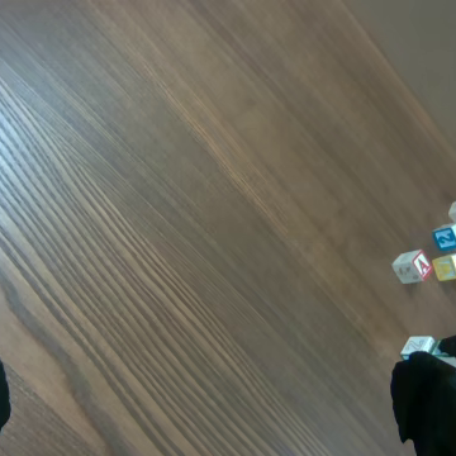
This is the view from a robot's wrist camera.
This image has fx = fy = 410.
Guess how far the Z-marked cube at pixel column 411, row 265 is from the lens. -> 0.503 m.
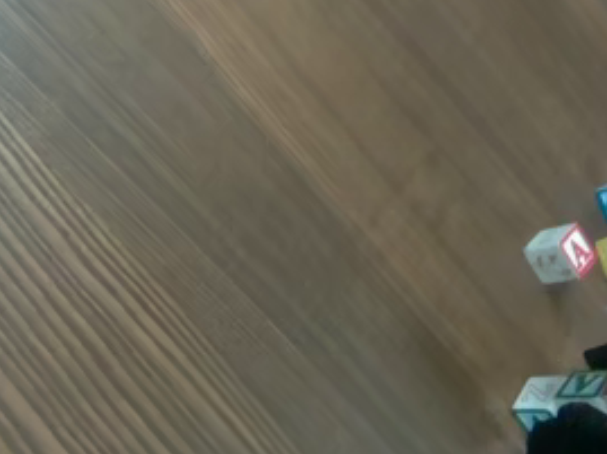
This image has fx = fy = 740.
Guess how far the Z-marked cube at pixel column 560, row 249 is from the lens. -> 0.501 m.
